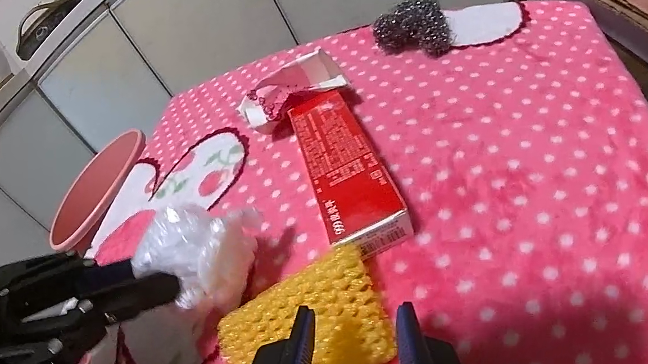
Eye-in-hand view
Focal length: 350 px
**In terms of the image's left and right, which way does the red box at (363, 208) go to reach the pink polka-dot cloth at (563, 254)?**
right

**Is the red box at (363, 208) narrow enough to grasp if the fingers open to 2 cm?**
no

